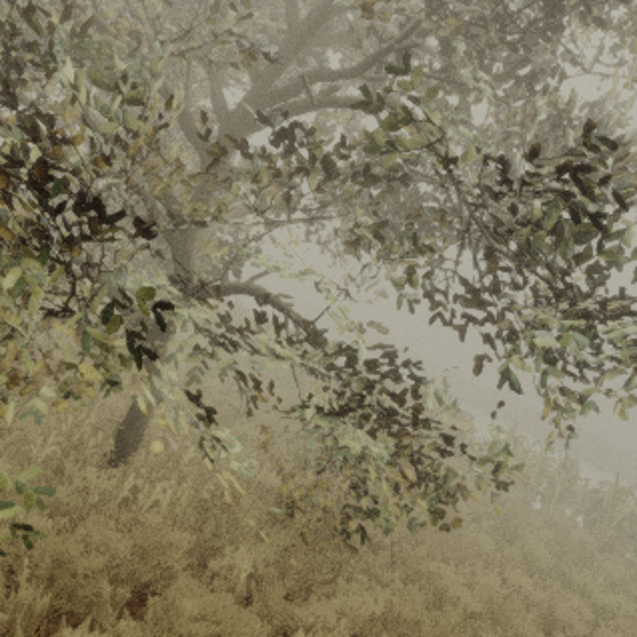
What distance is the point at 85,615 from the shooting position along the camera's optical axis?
508 cm

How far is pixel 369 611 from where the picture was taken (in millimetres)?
6255

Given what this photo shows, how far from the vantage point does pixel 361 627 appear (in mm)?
6611

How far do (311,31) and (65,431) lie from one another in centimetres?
519

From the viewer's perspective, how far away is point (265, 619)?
540 centimetres

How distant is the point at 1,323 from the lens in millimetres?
3201

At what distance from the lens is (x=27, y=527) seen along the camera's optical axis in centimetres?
351

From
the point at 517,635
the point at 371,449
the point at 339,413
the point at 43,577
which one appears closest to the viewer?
the point at 43,577

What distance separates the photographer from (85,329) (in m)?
3.37

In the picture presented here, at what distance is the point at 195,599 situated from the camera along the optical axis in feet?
16.5

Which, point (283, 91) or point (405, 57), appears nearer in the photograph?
point (405, 57)

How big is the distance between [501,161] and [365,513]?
15.0 ft

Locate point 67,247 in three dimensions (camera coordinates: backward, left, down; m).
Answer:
(-3.36, 1.33, -0.37)

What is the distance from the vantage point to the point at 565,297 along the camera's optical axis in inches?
173

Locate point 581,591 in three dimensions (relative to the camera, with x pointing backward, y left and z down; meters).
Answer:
(-10.58, -4.34, 4.52)

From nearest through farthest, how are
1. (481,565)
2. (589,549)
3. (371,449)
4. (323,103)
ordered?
1. (371,449)
2. (323,103)
3. (481,565)
4. (589,549)

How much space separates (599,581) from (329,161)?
400 inches

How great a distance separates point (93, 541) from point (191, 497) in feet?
5.68

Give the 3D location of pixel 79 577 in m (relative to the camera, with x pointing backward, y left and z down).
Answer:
(-4.62, 1.75, 1.90)

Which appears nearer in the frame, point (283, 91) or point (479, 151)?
point (479, 151)

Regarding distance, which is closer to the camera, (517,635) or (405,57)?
(405,57)
